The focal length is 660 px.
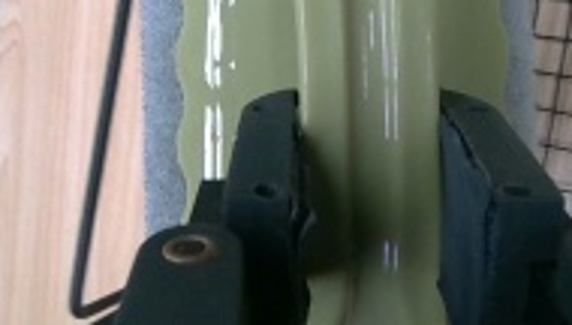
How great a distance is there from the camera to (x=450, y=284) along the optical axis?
92 mm

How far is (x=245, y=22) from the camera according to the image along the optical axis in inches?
4.10

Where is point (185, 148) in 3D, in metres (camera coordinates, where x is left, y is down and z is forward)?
(0.019, -0.003, 0.121)

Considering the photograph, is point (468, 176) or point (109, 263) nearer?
point (468, 176)

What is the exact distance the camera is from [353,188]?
95 millimetres

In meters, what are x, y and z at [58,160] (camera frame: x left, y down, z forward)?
(0.130, -0.001, 0.377)

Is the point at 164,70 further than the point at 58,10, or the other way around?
the point at 58,10

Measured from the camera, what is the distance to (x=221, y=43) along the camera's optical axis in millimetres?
109

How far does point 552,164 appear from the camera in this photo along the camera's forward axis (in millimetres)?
234

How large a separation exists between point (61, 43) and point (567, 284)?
13.38 inches

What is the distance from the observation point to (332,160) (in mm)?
94

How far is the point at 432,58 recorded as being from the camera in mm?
93

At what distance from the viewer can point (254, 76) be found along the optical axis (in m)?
0.11

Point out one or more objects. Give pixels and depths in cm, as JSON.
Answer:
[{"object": "scrubber", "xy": [344, 4], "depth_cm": 9.1}]

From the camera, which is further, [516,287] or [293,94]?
[293,94]

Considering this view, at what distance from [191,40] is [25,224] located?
1.070 ft

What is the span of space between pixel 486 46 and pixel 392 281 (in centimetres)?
4.8

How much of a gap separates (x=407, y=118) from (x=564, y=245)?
0.03m
